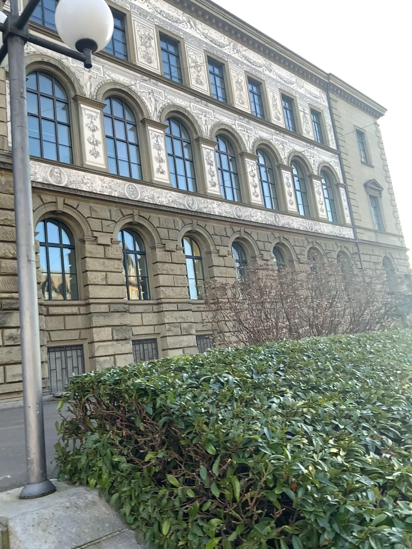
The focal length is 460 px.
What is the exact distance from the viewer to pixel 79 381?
3141mm

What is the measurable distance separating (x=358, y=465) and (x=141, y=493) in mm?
1116

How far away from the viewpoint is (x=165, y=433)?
2387mm

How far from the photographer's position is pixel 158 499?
2275 millimetres

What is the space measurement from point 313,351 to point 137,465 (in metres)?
1.53

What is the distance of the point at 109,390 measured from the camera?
2.81m

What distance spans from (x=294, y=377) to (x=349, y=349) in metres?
0.92

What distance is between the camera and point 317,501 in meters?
1.78

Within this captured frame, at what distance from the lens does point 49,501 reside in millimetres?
2557

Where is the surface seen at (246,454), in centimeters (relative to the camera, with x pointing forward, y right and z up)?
(209, 19, -85)

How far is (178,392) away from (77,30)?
3.06 m

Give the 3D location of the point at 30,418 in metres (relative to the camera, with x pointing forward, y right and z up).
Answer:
(2.80, -1.07, -0.92)

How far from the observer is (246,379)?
2.66 metres

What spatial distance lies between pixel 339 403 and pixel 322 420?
0.26 meters

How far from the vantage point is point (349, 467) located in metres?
1.97

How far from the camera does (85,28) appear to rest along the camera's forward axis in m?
3.74

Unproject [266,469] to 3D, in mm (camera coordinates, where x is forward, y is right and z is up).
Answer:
(1951, 261, -859)
